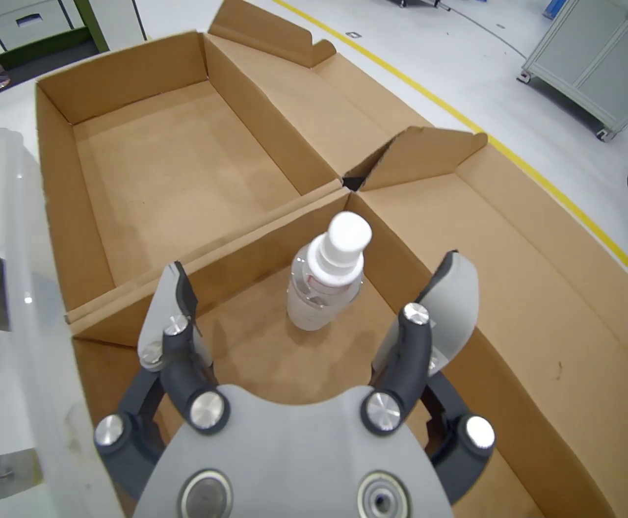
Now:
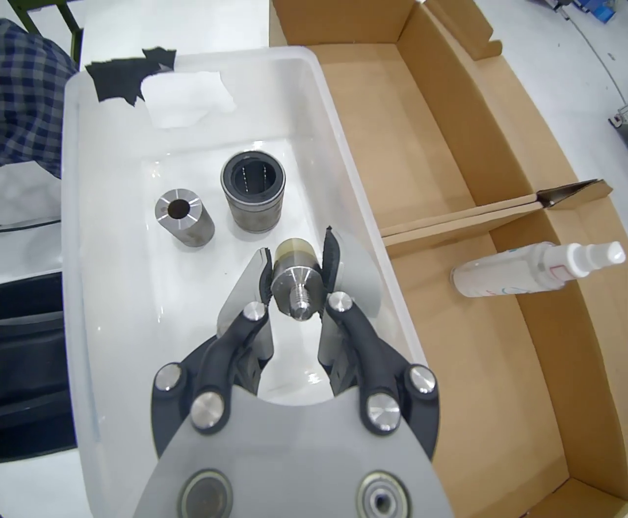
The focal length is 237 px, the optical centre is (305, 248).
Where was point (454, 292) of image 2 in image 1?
[293, 328]
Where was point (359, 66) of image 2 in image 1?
[165, 113]
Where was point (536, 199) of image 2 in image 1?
[343, 184]
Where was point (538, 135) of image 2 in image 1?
[392, 113]
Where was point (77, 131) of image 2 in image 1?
out of view
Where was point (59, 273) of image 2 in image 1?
out of view
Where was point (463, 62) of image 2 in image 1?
[247, 70]
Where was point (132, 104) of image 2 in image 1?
out of view
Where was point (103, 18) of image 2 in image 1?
out of view
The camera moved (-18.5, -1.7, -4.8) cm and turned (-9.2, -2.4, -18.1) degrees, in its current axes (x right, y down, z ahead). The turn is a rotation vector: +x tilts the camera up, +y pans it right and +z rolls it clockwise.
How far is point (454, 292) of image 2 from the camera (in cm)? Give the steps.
In image 1: (293, 328)
Lens distortion: small
With the camera's turn undone = (293, 328) rotated by (9.2, 2.4, 18.1) degrees = (286, 282)
Shift in x = 286 - 454 = -168 px
Pixels from centre = 286 - 305 = -19 px
Depth = (focal length * move right - pixels from centre * move ahead) / shift = (237 * (-18.5) - (-19) * (-4.8)) / (-168) = (-4384.5 - 91.2) / (-168) = -4475.7 / (-168) = 26.6 cm
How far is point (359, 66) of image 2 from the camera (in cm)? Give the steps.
In image 1: (165, 113)
Lens distortion: too large to triangulate
Depth ~ 33.4 cm
